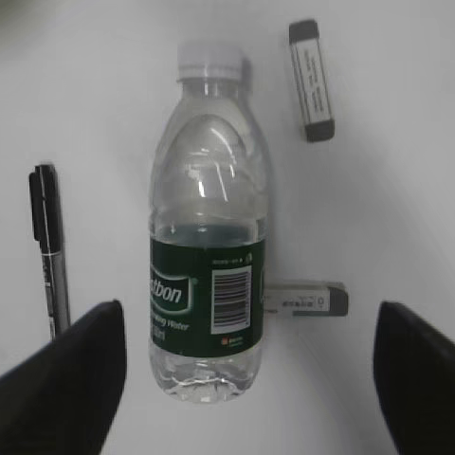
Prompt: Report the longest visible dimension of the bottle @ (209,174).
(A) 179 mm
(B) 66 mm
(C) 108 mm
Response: (A)

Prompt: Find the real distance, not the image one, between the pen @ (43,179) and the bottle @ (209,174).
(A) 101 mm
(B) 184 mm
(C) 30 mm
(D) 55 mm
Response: (A)

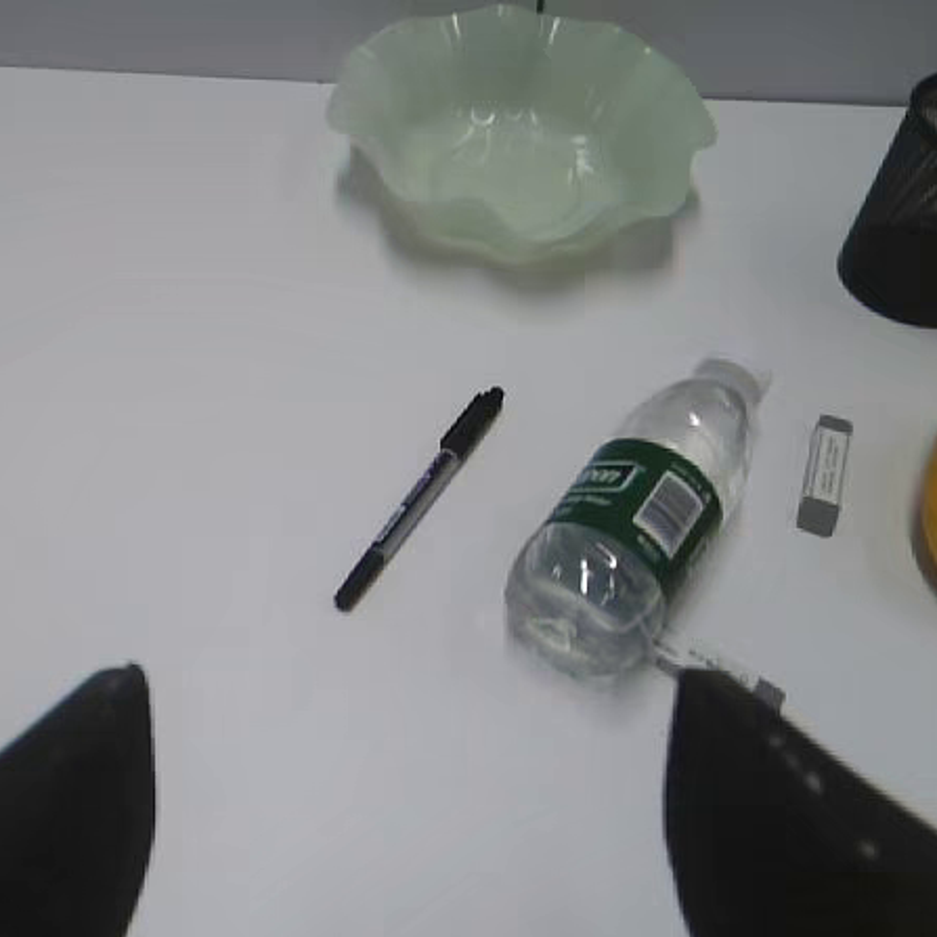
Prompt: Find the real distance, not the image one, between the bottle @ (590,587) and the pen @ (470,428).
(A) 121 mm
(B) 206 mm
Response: (A)

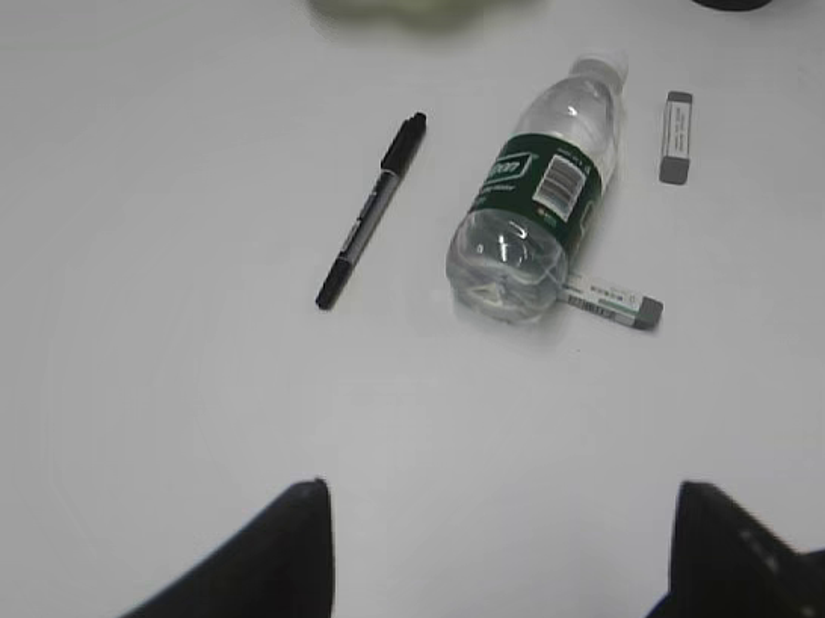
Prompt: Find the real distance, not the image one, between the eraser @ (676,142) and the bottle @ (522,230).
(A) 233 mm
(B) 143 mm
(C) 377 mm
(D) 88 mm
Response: (B)

